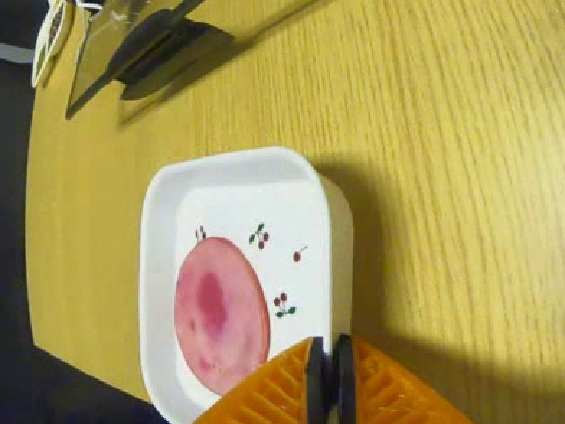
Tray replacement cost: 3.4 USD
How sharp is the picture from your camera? Slightly soft and grainy
Please estimate how far the point at x=395, y=114 lies from the food near x=219, y=313. In centimetres, please. Reply in plain English. Estimated: 12.4 cm.
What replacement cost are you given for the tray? 3.4 USD
How far away does the point at x=479, y=179 sit from the point where this was shot, in centimetres? Reply in plain English. About 13.8 cm from the camera.
What distance is the food near x=219, y=313 from the camera at, in centimetres? Reply in plain English. Depth: 20.8 cm.
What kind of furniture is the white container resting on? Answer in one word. Table
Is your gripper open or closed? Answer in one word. Closed
